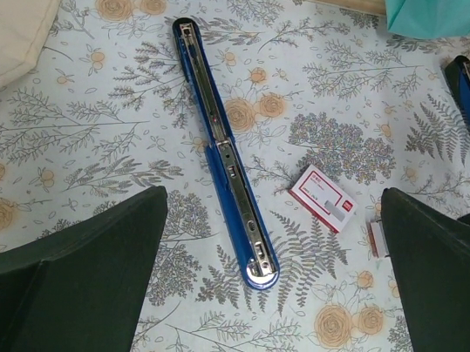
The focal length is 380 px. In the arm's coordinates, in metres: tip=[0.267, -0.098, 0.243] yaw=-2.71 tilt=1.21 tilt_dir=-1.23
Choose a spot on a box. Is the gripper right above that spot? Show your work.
Box: at (315, 191)
Going straight down, the gripper lands at: (219, 241)
Error right in the picture ≈ 0.095 m
Error up in the picture ≈ 0.052 m
Picture right, in the arm's axes = (cos(yaw), sin(yaw)) = (cos(-2.71), sin(-2.71)) = (-0.908, -0.418)
Picture up, in the arm's axes = (-sin(yaw), cos(yaw)) = (0.418, -0.908)
Move = error right * picture right + error up * picture up = 0.095 * (-0.908, -0.418) + 0.052 * (0.418, -0.908) = (-0.065, -0.087) m
Target = tip + move = (0.267, -0.098) + (-0.065, -0.087) = (0.202, -0.185) m
Length of the move = sqrt((-0.065)^2 + (-0.087)^2) = 0.109 m
Lined up (within 0.02 m)? 0.109 >= 0.02, so no
